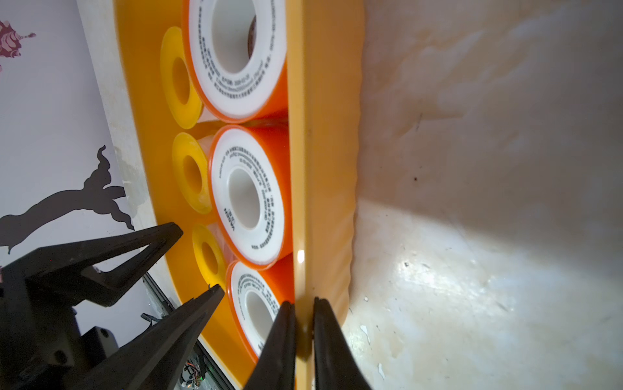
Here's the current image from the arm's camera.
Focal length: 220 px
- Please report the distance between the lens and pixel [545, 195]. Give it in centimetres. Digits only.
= 8
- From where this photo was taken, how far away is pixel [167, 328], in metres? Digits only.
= 0.13
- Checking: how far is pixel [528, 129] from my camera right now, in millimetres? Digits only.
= 80
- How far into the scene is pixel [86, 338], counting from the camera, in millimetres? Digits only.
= 146
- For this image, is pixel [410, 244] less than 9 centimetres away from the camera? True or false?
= False.
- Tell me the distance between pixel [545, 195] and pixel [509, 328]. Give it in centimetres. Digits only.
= 6
